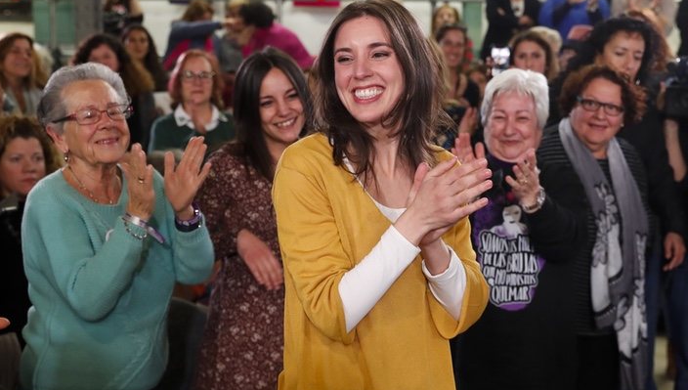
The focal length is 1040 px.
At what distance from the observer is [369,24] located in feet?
6.78

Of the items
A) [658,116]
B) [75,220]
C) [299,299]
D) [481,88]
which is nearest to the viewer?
[299,299]

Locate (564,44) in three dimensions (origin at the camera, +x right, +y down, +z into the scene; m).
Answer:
(1.36, -0.93, 6.41)

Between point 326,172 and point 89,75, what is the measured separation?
3.86 ft

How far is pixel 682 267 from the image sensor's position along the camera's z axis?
14.4 ft

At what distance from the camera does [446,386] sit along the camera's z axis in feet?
6.83

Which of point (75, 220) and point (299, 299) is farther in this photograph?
point (75, 220)

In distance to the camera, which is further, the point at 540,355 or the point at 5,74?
the point at 5,74

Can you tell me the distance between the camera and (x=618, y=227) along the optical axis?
386cm

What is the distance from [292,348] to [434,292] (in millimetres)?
303

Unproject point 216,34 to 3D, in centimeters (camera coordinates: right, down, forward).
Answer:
(-96, -121, 783)

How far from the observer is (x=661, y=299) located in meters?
5.16

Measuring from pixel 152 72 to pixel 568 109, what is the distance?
3.58 m

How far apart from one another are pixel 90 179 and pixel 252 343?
65 cm

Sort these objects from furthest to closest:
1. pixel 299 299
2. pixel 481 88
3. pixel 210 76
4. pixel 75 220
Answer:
pixel 481 88 → pixel 210 76 → pixel 75 220 → pixel 299 299

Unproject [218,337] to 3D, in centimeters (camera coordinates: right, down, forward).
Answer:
(-37, 42, 303)

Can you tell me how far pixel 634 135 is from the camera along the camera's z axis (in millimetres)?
4372

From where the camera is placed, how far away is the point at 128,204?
9.06 ft

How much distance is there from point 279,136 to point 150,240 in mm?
558

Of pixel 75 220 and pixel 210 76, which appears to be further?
pixel 210 76

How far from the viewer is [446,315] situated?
2076mm

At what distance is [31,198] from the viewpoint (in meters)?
2.80

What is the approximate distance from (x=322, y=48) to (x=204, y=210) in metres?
1.10
